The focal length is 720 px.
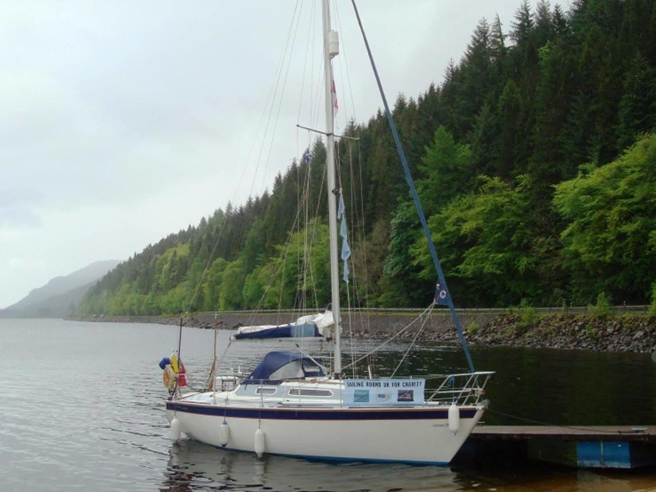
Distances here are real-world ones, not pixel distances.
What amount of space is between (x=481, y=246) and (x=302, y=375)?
55.5 meters

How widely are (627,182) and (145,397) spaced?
42.4 metres

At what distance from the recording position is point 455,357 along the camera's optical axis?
51462mm

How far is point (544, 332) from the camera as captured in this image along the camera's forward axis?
61.7 metres

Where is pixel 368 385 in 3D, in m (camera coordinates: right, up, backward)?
(1.24, -4.26, -21.89)

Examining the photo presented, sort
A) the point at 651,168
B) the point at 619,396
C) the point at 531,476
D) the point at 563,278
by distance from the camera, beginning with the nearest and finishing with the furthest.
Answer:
1. the point at 531,476
2. the point at 619,396
3. the point at 651,168
4. the point at 563,278

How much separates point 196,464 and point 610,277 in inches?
1891

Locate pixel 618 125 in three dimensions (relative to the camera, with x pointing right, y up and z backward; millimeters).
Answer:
(28240, 11719, -69464)

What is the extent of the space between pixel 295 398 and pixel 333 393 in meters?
1.51

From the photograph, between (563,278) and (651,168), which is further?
(563,278)

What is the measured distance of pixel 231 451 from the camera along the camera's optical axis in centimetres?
2499

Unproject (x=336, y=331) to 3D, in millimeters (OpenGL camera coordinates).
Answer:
(293, -2867, -24002)

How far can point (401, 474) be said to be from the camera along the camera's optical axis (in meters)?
20.7

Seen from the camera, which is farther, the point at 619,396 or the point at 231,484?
the point at 619,396

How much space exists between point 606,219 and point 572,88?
74.6ft

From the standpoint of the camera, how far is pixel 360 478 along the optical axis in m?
20.7

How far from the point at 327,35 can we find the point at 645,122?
52.6 meters

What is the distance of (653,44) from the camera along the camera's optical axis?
79.2m

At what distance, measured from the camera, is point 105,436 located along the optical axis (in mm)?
29269

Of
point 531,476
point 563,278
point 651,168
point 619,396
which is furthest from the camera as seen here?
point 563,278

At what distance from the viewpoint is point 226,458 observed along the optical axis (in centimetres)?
2438

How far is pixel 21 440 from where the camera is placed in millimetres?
28933

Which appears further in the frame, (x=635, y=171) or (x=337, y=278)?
(x=635, y=171)
